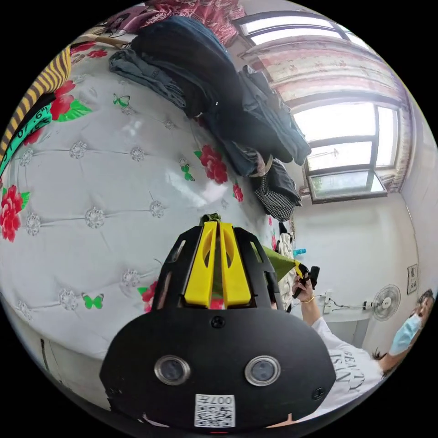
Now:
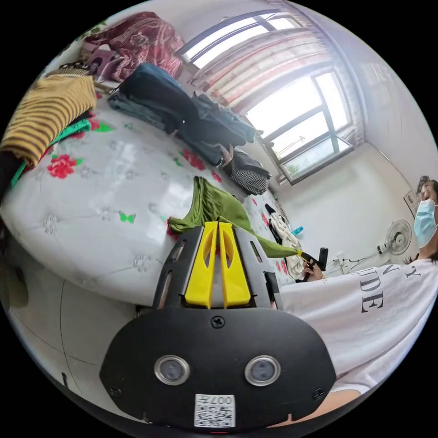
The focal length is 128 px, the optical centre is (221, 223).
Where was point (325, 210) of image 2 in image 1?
[334, 241]
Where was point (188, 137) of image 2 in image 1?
[217, 128]
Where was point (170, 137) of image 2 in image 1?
[190, 122]
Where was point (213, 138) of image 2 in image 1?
[252, 141]
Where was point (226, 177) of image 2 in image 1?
[249, 192]
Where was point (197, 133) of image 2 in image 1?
[232, 128]
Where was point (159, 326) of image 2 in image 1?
on the gripper
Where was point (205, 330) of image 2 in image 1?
on the gripper
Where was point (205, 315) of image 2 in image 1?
on the gripper
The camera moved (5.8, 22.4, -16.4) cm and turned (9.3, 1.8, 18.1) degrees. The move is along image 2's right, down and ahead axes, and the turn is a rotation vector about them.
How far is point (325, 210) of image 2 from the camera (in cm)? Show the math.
Match in image 1: (334, 241)
Lens distortion: too large to triangulate
Depth by eye ≈ 192.2 cm
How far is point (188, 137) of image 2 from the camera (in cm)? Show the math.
Match in image 1: (217, 128)
Lens distortion: too large to triangulate
Depth by eye ≈ 61.3 cm
